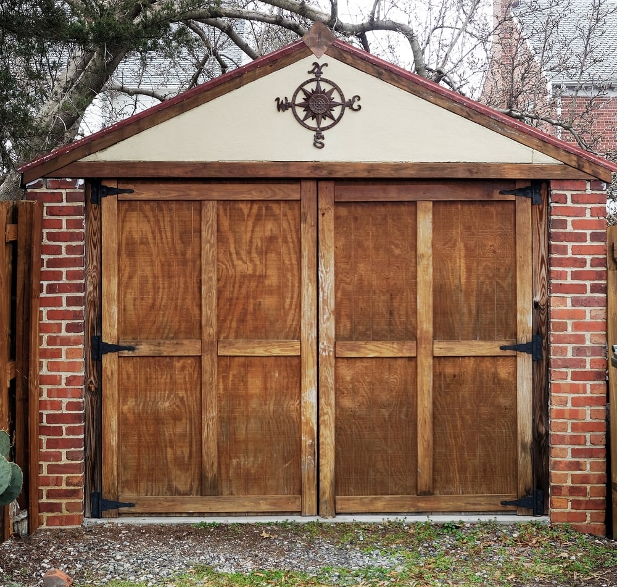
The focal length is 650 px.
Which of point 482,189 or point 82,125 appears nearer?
point 482,189

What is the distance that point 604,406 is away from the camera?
429 cm

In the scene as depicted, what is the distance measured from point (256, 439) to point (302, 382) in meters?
0.50

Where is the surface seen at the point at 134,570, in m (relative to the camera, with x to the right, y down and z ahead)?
(-1.00, 1.59, 3.72)

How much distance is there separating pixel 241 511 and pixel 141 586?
0.97m

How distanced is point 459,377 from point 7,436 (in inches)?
111

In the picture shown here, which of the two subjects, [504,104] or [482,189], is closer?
[482,189]

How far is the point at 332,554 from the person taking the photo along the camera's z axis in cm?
392

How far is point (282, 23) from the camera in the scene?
731cm

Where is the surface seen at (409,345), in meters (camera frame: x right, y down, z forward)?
(0.69, 0.36, 4.40)

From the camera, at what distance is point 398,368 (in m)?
4.42

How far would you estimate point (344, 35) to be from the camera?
7.54 m

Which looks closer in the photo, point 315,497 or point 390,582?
point 390,582

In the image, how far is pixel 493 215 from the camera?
14.4 ft

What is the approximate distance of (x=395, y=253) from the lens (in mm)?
4426

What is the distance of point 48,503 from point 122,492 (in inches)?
18.6

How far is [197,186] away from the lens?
14.2 feet

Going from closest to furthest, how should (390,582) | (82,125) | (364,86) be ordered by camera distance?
(390,582) < (364,86) < (82,125)

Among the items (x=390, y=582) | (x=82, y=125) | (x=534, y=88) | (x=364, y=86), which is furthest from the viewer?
(x=82, y=125)

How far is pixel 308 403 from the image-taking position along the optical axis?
4.39 metres

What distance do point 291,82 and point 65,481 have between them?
302 centimetres

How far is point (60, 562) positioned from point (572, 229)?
12.5 ft

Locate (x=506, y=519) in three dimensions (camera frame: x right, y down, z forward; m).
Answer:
(1.33, 1.52, 4.35)
